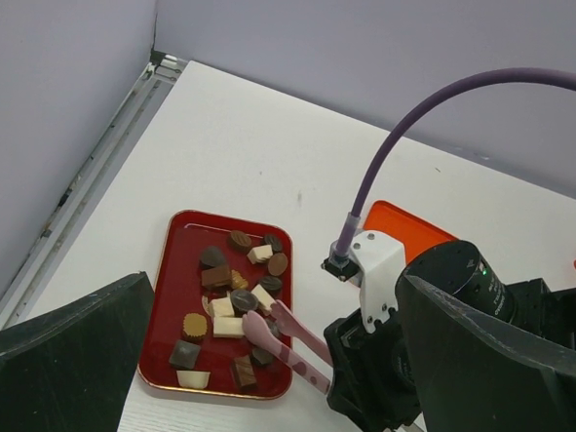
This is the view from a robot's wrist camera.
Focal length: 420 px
### Considering only straight-line distance, is the red tray seen at (x=199, y=229) within 0.9 metres of the gripper's fingertips? (yes/no)
Yes.

### Looking through the camera, how would the red tray seen at (x=199, y=229) have to move, left/right, up/down and forward/back, to end up at the chocolate seen at (x=279, y=261)?
0.109 metres to the right; 0.043 metres down; 0.014 metres back.

